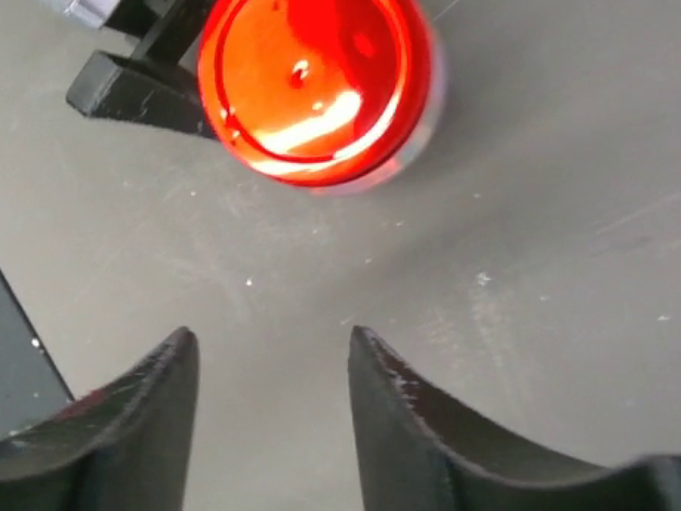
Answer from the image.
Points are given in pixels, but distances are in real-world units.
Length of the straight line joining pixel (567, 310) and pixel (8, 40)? The distance is about 0.323m.
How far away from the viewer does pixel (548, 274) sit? Somewhere near 0.282m.
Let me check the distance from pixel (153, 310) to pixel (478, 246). Roughly 0.176m in a straight line.
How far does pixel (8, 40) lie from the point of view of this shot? The camera is 0.301m from pixel (8, 40).
